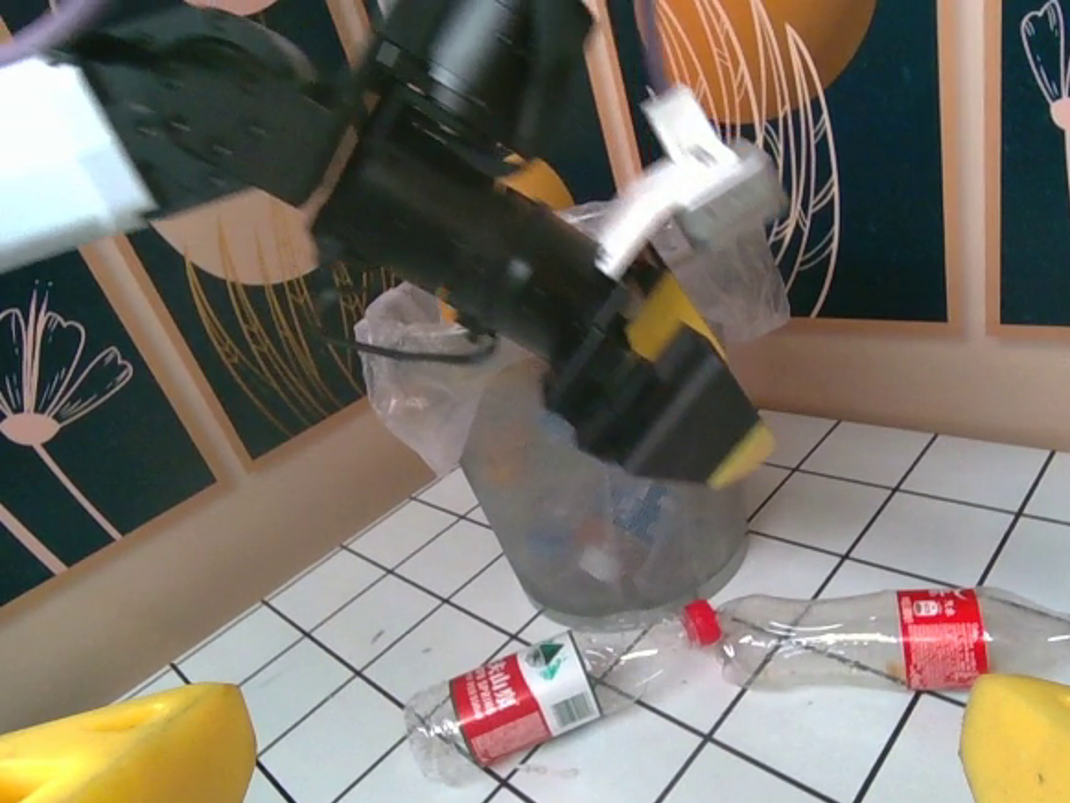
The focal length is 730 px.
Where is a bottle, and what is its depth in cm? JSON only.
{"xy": [525, 698], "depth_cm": 47.6}
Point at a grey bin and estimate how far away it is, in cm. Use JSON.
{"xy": [608, 547], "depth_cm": 54.9}
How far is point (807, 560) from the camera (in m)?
0.598
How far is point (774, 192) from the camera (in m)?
0.292
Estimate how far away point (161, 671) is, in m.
0.706
